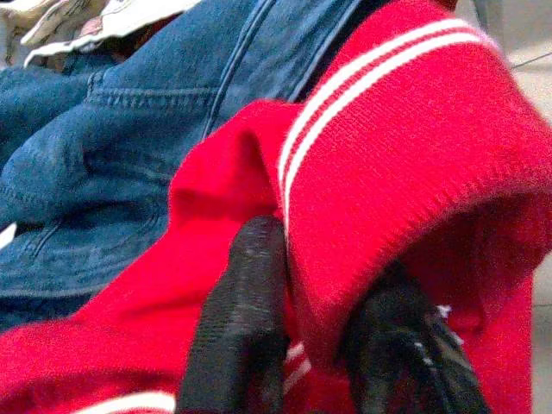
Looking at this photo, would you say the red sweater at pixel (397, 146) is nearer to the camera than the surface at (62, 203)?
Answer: yes
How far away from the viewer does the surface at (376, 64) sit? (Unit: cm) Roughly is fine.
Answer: approximately 6 centimetres
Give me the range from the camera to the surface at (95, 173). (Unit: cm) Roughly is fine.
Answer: approximately 21 centimetres
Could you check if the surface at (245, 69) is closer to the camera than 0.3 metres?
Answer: yes
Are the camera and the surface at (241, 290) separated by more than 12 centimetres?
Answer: no
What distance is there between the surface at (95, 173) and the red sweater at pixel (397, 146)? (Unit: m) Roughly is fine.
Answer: approximately 0.20 metres
